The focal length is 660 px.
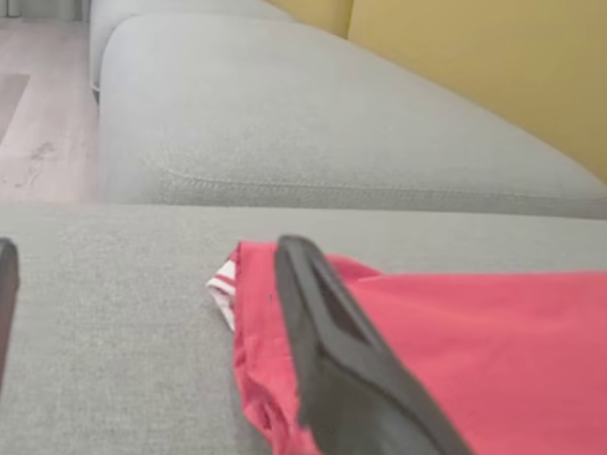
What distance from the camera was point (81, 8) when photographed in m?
3.408

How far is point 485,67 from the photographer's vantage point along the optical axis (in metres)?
1.144

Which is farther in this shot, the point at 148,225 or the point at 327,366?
the point at 148,225

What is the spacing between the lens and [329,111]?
813mm

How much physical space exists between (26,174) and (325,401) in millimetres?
1450

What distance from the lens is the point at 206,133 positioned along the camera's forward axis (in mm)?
717

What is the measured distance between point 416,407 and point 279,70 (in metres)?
0.931

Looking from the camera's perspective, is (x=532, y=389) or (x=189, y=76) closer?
(x=532, y=389)

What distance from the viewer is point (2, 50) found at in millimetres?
2525

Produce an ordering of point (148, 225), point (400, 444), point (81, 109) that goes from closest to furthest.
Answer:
point (400, 444) < point (148, 225) < point (81, 109)

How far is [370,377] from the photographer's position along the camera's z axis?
0.081 m

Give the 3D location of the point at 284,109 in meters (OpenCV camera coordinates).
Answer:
(-0.023, -0.141, 0.795)

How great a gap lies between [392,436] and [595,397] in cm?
22.1

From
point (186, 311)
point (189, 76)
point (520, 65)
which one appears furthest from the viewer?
point (520, 65)

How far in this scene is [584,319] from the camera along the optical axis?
30.9 cm

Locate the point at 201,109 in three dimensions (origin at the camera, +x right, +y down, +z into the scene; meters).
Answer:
(-0.121, -0.142, 0.781)

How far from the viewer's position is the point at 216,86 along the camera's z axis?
0.872 meters

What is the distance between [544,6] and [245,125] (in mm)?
529

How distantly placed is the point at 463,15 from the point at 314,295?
3.991 ft

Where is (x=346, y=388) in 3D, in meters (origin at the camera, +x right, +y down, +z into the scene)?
(0.005, 0.019, 0.083)

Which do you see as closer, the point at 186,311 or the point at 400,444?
the point at 400,444

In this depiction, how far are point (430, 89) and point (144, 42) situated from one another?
1.696ft

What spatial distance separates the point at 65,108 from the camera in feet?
6.241
